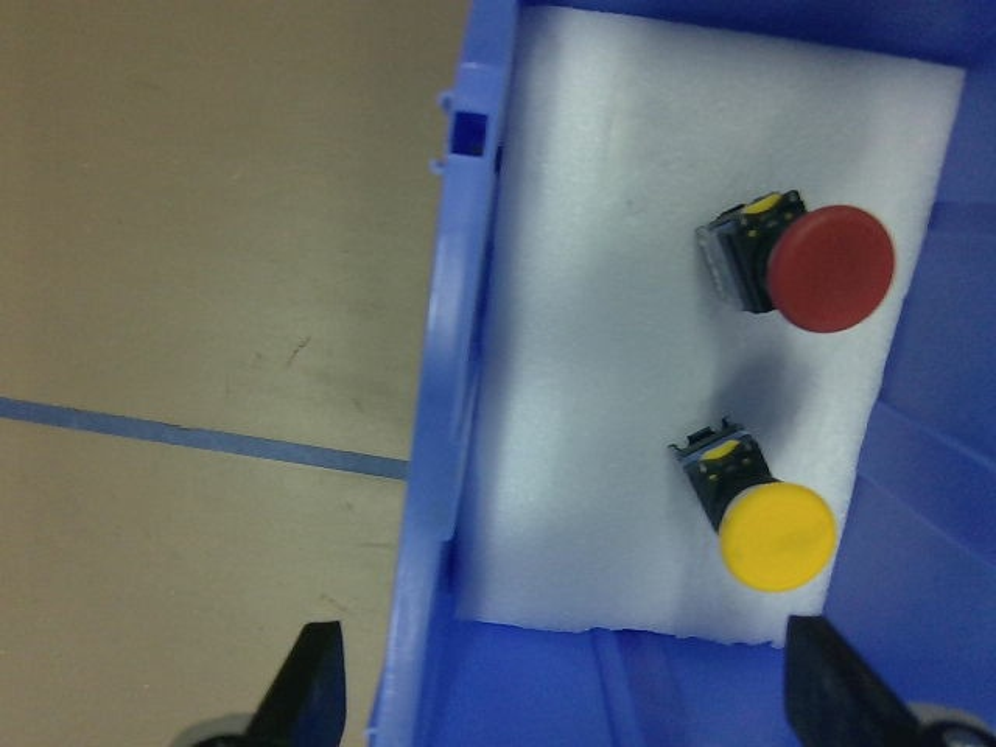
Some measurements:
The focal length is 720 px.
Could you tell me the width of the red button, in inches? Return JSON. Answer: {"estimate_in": 1.5}
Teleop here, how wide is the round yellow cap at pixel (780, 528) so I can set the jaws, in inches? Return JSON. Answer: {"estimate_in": 1.5}
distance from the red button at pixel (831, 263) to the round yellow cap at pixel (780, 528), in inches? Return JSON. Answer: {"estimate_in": 3.4}
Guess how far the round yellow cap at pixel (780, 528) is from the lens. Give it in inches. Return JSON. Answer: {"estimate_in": 9.2}
